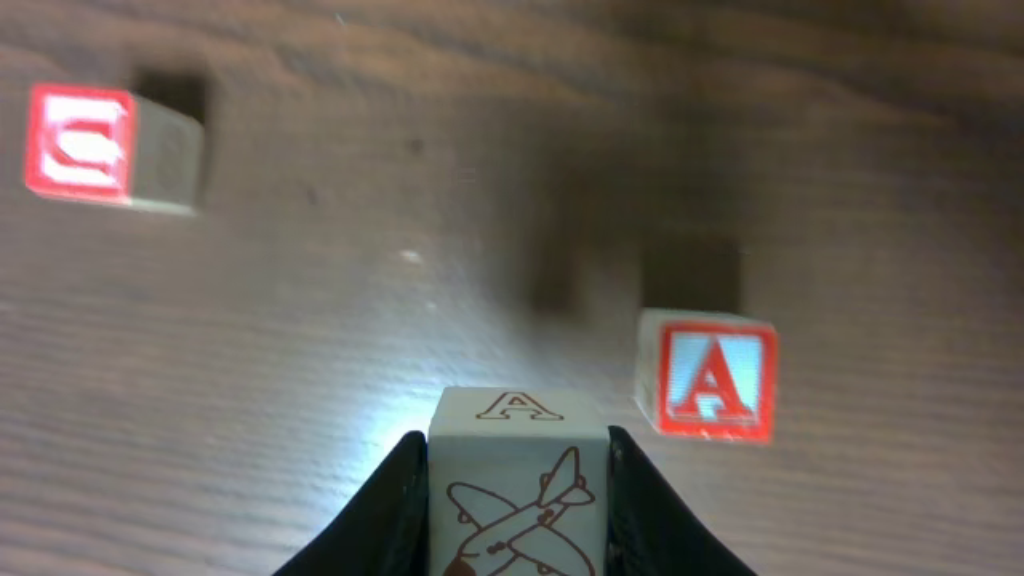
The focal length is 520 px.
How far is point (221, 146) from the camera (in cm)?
17.3
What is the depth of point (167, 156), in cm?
15.9
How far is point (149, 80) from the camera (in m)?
0.17
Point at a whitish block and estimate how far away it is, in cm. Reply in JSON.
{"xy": [116, 146], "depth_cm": 14.4}
